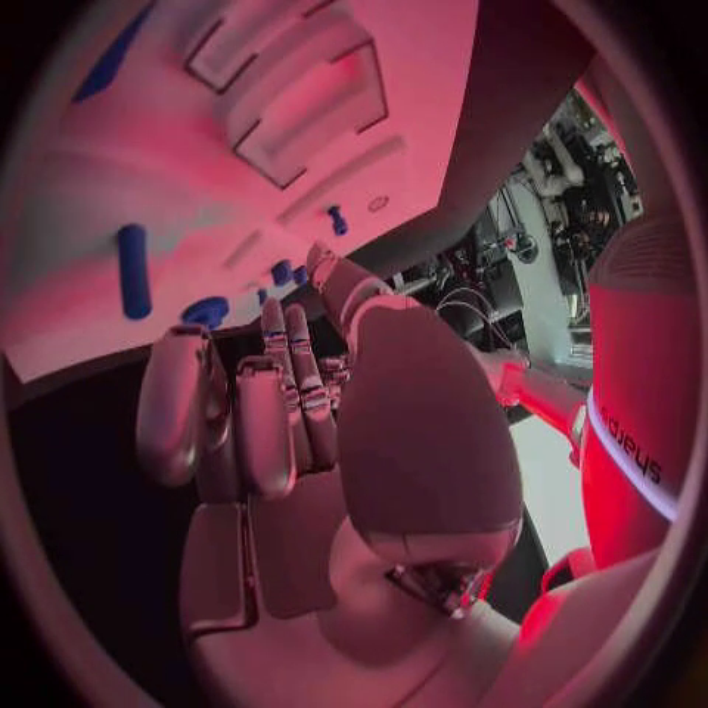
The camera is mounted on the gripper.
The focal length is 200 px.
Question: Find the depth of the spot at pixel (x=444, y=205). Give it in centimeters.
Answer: 25.7 centimeters.

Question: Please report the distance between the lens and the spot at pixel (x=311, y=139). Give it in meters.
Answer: 0.075 meters.

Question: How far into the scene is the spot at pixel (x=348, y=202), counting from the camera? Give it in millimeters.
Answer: 160 millimeters.

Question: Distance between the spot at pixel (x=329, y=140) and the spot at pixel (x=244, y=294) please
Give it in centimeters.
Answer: 20.7 centimeters.

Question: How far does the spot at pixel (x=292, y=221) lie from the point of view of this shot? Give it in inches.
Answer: 6.0 inches.

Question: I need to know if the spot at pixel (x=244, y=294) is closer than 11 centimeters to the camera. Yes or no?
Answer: No.

